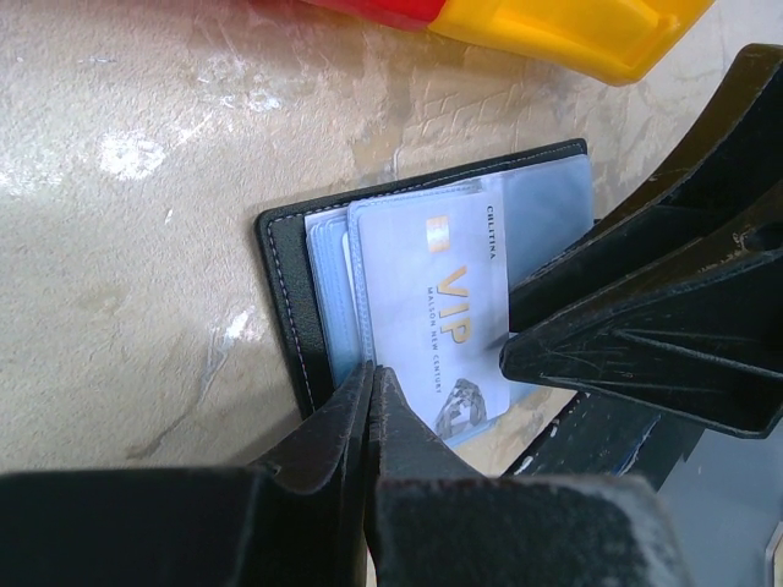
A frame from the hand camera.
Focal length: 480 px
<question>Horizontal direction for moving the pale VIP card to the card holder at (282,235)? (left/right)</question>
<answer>left</answer>
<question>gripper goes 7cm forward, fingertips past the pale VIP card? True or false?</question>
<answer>True</answer>
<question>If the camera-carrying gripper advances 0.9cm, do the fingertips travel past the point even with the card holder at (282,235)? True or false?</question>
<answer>False</answer>
